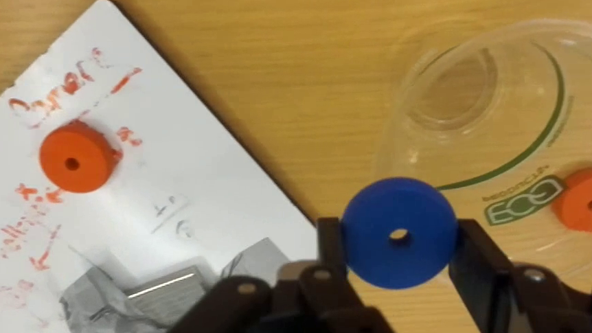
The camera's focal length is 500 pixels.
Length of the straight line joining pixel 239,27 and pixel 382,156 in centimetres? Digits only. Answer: 10.1
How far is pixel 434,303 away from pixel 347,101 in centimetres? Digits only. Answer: 14.7
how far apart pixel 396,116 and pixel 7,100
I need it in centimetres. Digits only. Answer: 20.2
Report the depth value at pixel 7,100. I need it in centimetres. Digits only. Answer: 26.5
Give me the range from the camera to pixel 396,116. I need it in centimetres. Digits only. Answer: 26.7
